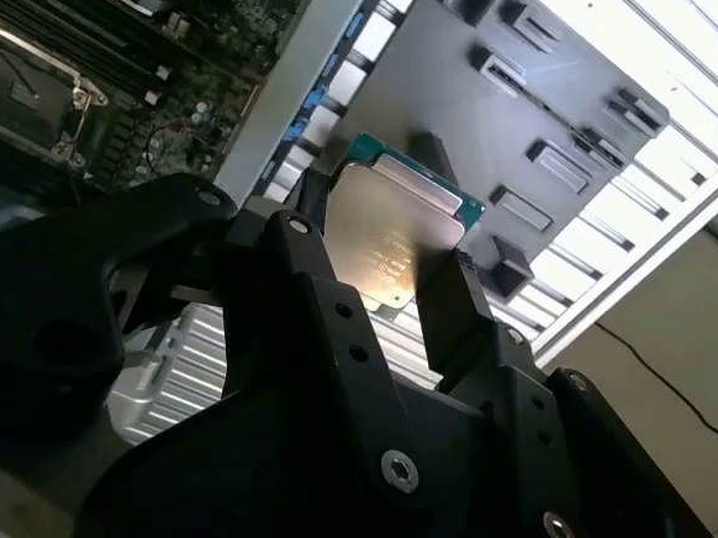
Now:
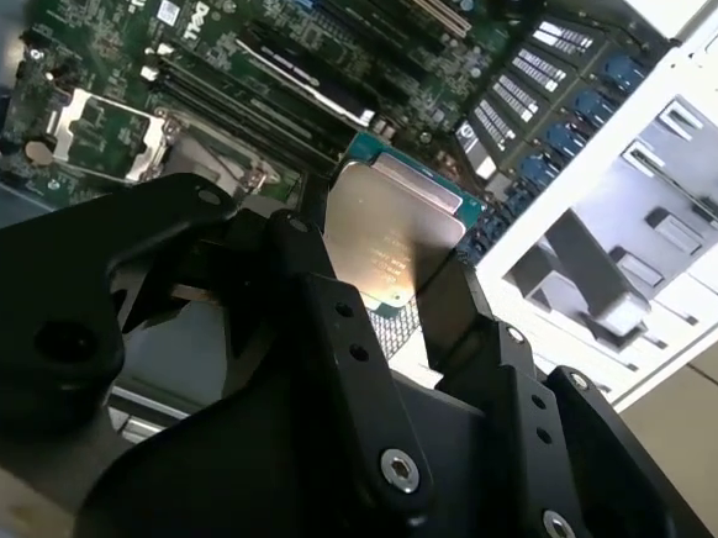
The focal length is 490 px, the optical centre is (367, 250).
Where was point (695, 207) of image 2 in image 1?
[576, 140]
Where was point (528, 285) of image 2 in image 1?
hidden
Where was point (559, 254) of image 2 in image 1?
hidden
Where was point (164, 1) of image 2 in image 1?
out of view
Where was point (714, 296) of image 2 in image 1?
[615, 246]
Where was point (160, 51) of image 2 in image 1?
out of view
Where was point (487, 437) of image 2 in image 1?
on the gripper
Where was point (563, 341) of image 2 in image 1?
hidden
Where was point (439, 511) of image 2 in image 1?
on the gripper
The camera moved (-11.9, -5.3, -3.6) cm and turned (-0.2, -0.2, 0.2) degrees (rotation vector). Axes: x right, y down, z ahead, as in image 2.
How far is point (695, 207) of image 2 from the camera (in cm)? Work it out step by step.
Match in image 1: (576, 140)
Lens distortion: small
Without the rotation = (576, 140) rotated by (0.2, 0.2, -0.2) degrees = (578, 137)
Shift in x = 578 − 695 = -117 px
Pixels from centre = 578 − 367 = 211 px
Depth = (focal length × move right − pixels from centre × move ahead) / shift = (490 × (-11.9) − 211 × (-3.6)) / (-117) = (-5831 − (-759.6)) / (-117) = -5071.4 / (-117) = 43.3 cm
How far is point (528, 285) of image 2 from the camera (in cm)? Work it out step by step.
Match in image 1: hidden, so can't triangulate
Depth ≈ 43.2 cm
